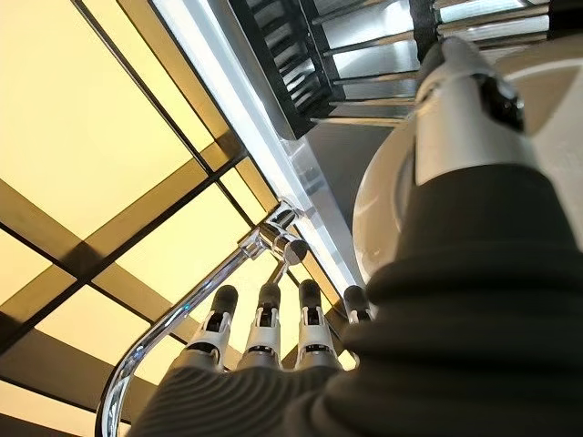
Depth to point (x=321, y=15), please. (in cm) 26.9cm
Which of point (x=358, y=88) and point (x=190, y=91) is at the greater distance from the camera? Point (x=190, y=91)
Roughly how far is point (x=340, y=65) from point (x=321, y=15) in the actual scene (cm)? 4.9cm
